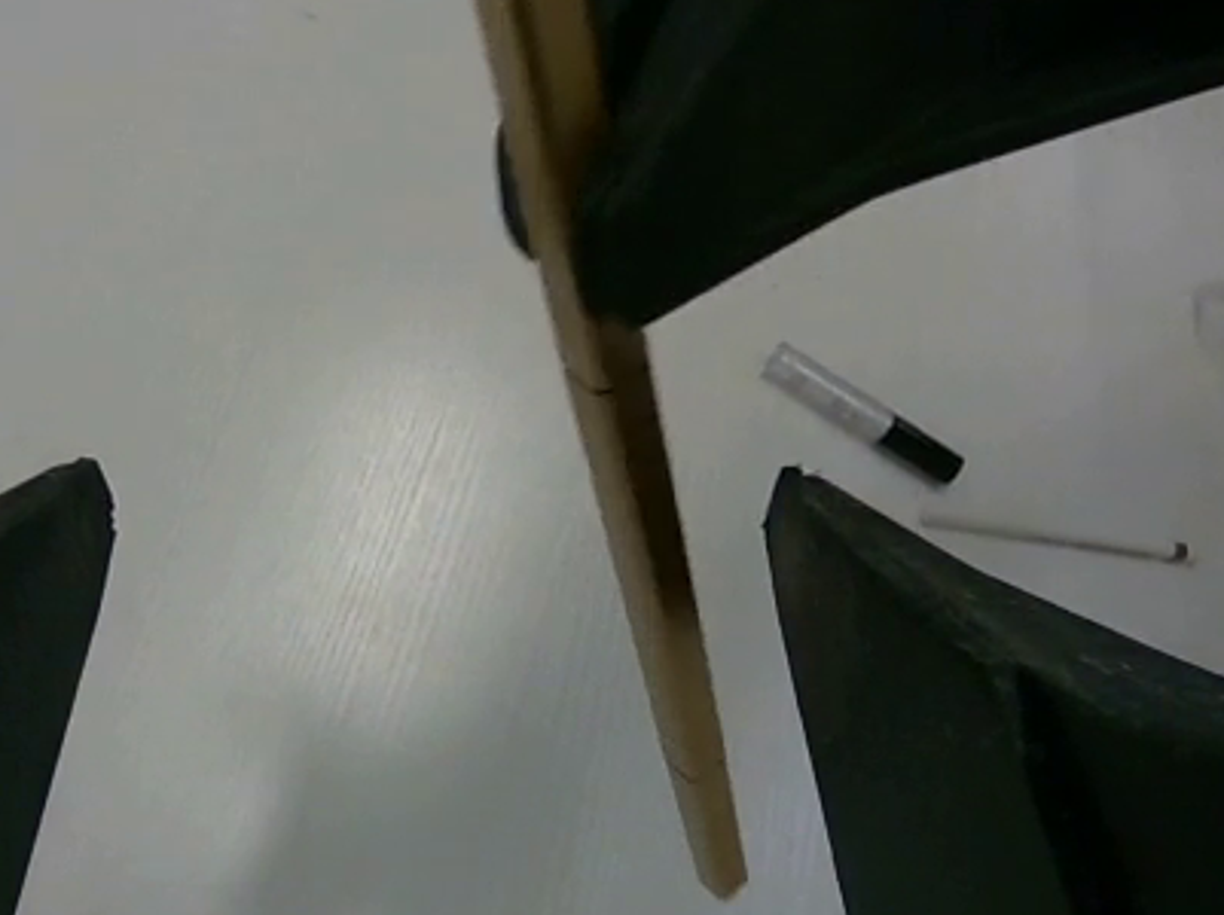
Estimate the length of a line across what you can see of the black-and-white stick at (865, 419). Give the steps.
Physical size ≈ 9.0 cm
Edge pixels: (771, 359), (956, 478)
Apparent size = √((956 − 771)² + (478 − 359)²) = 220 px
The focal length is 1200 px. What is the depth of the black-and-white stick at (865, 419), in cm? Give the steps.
Depth = focal length × physical size / apparent size = 1200 × 9.0 / 220 = 49.1 cm
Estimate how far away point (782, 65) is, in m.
0.090
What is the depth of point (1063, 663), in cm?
8.5
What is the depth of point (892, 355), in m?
0.527
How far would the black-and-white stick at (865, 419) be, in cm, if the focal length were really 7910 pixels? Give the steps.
Depth = focal length × physical size / apparent size = 7910 × 9.0 / 220 = 323.6 cm
